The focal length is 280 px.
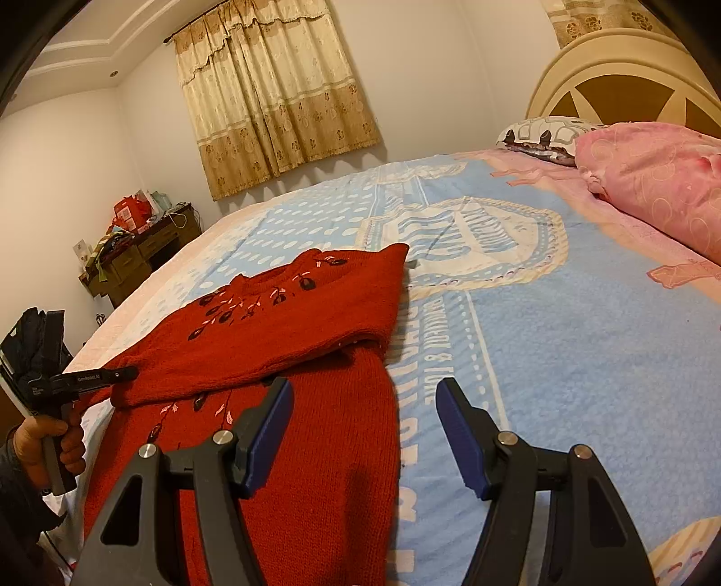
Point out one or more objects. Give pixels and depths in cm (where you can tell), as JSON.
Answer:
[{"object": "cream headboard", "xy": [622, 77]}, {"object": "curtain", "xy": [271, 99], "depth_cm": 159.2}, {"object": "pink pillow", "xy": [654, 180]}, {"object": "sweater", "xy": [293, 325], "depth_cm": 27.4}, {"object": "cluttered wooden desk", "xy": [144, 253], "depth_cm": 161.1}, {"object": "bedspread", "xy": [563, 338], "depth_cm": 16.1}]

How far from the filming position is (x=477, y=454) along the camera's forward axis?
0.221ft

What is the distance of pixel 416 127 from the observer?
173.9 centimetres

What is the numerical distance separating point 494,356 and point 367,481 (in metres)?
0.12

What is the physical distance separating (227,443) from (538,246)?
359mm

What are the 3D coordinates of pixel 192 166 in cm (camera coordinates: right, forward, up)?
(-157.2, 195.4, 134.3)

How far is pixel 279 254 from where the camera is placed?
0.50 metres

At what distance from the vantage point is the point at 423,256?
34.5 centimetres

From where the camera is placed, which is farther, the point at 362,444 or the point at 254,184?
the point at 254,184

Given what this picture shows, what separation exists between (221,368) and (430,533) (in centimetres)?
23.7

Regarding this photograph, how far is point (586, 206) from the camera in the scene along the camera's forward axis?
0.34 m

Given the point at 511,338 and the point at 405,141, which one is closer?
the point at 511,338

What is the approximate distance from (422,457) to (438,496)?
25mm

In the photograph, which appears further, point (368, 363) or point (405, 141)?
point (405, 141)

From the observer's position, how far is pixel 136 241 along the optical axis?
5.015 feet

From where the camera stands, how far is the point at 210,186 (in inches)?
79.64

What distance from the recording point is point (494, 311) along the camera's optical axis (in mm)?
218

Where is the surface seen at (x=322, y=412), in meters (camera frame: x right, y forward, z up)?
(-0.027, 0.180, -0.069)
